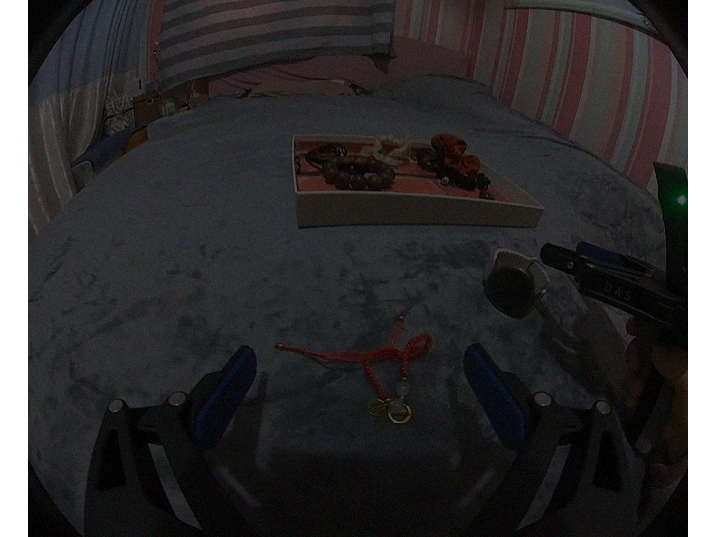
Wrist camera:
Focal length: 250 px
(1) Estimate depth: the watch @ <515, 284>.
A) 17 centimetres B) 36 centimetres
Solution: A)
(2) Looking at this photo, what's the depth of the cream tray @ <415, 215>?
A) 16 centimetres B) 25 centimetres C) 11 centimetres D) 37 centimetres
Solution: B)
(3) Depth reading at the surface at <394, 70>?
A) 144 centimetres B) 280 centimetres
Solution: A)
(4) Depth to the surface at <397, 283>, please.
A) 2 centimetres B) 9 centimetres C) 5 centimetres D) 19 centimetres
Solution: D)
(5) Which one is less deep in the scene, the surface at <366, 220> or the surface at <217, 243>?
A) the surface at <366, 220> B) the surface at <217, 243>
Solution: B)
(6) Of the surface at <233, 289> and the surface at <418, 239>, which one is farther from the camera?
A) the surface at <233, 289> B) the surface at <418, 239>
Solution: B)
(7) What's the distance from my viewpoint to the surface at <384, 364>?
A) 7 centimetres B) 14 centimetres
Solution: B)
